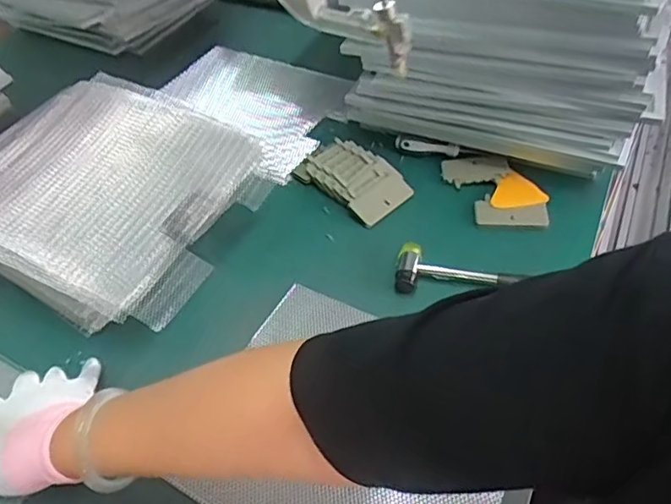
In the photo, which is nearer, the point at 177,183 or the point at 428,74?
the point at 177,183

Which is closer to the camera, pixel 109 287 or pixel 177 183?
pixel 109 287

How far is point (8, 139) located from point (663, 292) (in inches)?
29.50

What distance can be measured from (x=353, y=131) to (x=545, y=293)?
61.3 centimetres

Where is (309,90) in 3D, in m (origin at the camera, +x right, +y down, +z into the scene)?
(-0.043, -0.271, 0.940)

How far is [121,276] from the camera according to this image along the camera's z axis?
55.9cm

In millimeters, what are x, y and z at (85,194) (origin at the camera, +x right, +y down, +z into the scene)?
(-279, -65, 627)

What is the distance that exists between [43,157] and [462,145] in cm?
53.2

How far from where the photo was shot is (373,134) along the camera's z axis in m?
0.84

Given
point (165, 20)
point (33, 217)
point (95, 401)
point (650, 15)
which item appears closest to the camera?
point (95, 401)

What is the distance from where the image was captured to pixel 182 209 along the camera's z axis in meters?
0.61

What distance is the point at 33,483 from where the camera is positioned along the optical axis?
44.0 cm

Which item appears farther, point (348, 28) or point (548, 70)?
point (548, 70)

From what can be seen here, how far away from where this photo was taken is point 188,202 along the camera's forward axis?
0.62 metres

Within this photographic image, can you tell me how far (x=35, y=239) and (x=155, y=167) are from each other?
146mm

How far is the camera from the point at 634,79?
1.987ft

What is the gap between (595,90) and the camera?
2.055ft

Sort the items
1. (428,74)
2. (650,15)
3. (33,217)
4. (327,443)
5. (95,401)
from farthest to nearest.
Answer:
1. (428,74)
2. (33,217)
3. (650,15)
4. (95,401)
5. (327,443)

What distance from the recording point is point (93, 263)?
568 millimetres

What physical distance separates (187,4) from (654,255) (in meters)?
1.02

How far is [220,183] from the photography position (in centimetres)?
62.8

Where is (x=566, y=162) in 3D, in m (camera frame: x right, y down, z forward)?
(0.285, -0.110, 0.691)

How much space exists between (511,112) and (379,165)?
0.18 meters
